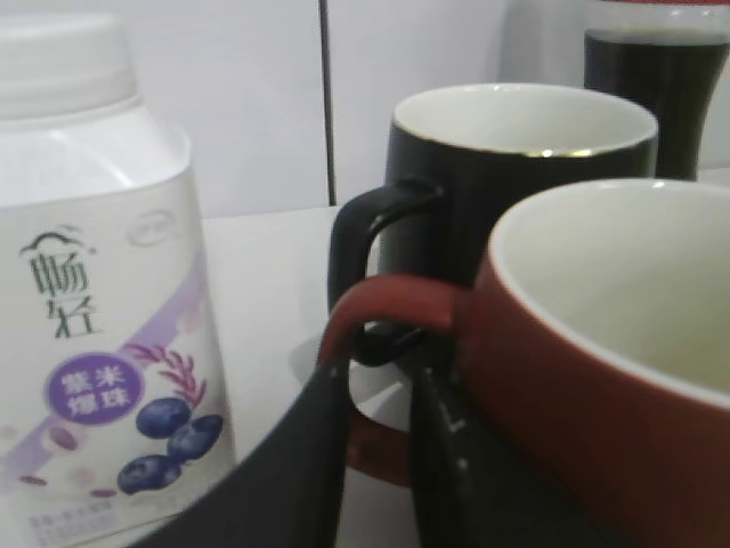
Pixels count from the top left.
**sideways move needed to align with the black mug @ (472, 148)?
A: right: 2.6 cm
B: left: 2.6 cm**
A

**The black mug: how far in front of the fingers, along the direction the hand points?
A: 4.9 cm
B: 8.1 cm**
A

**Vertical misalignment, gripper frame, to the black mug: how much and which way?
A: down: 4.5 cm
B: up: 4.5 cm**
B

